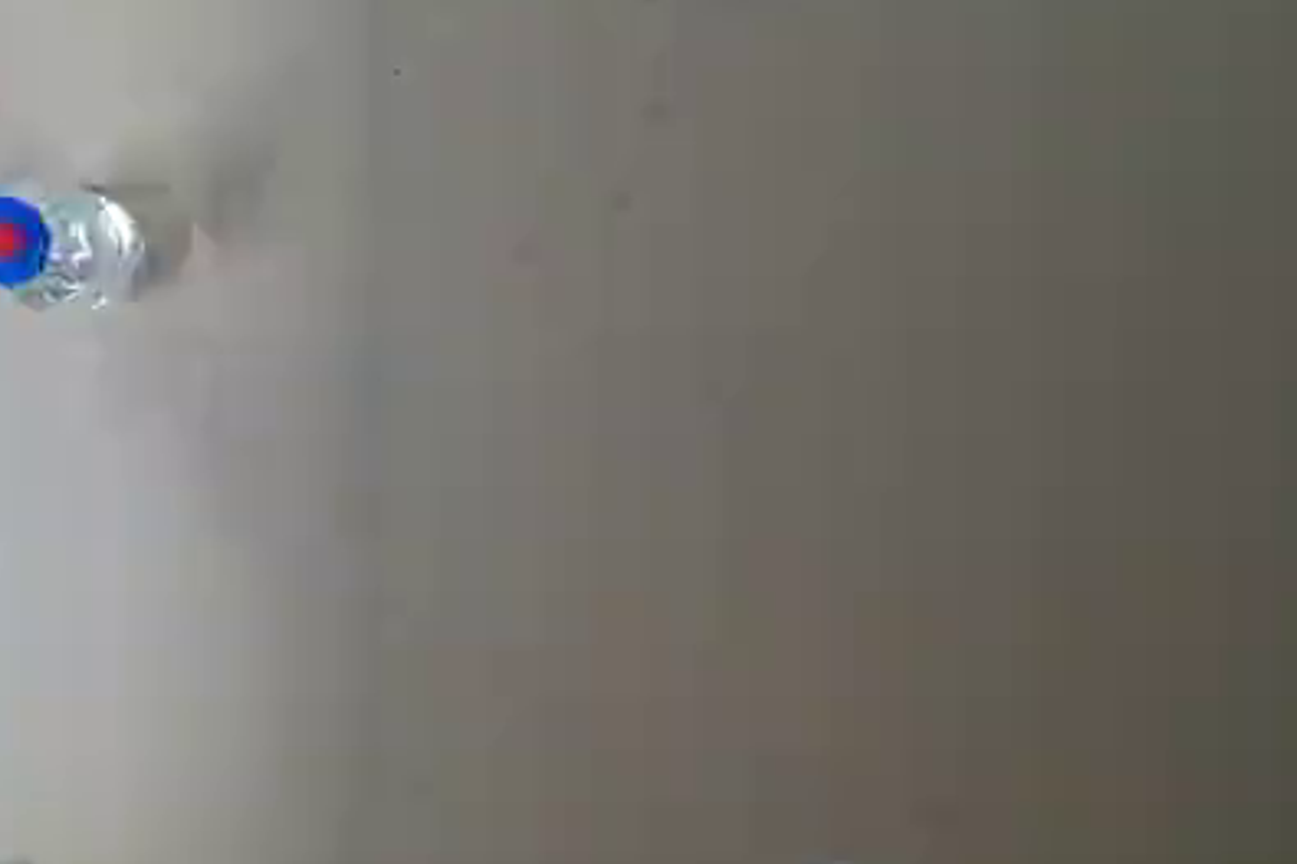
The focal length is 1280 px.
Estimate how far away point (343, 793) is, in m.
0.63
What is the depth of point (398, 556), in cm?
61.8
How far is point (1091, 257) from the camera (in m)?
0.59
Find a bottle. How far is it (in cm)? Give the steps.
Location: (96, 244)
Opposite edges: (70, 190), (73, 305)
Span in the image = √((73 - 70)² + (305 - 190)²) = 115 px
Real span ≈ 5.0 cm
Distance = focal length × real span / span in the image = 1280 × 5.0 / 115 = 55.7 cm
